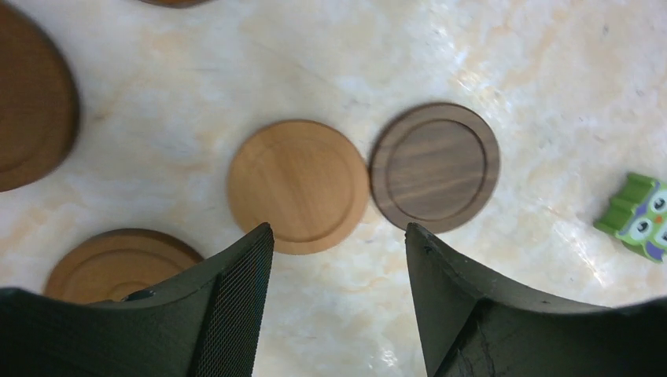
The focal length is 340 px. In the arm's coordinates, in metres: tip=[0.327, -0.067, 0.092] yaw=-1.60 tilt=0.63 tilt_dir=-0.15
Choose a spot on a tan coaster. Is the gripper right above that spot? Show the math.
Tan coaster: at (297, 180)
Where the gripper would land: (329, 190)
Error right in the image: about -0.020 m
Error up in the image: about 0.007 m
Image right, in the arm's axes = (cos(yaw), sin(yaw)) = (cos(-1.60), sin(-1.60)) = (-0.029, -1.000)
Image up, in the arm's axes = (-sin(yaw), cos(yaw)) = (1.000, -0.029)
Move = error right * image right + error up * image up = -0.020 * (-0.029, -1.000) + 0.007 * (1.000, -0.029) = (0.008, 0.020) m
Goal = tip + move = (0.327, -0.067) + (0.008, 0.020) = (0.335, -0.047) m
Length of the move = sqrt(0.008^2 + 0.020^2) = 0.022 m
Lined up (within 0.02 m)? 0.022 >= 0.02, so no
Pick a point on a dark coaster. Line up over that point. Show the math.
Dark coaster: at (436, 160)
Where the gripper would land: (329, 190)
Error right in the image: about 0.071 m
Error up in the image: about 0.018 m
Image right, in the arm's axes = (cos(yaw), sin(yaw)) = (cos(-1.60), sin(-1.60)) = (-0.029, -1.000)
Image up, in the arm's axes = (-sin(yaw), cos(yaw)) = (1.000, -0.029)
Move = error right * image right + error up * image up = 0.071 * (-0.029, -1.000) + 0.018 * (1.000, -0.029) = (0.016, -0.072) m
Goal = tip + move = (0.327, -0.067) + (0.016, -0.072) = (0.343, -0.139) m
Length of the move = sqrt(0.016^2 + (-0.072)^2) = 0.074 m
Lined up already (within 0.02 m)? 0.074 >= 0.02, so no
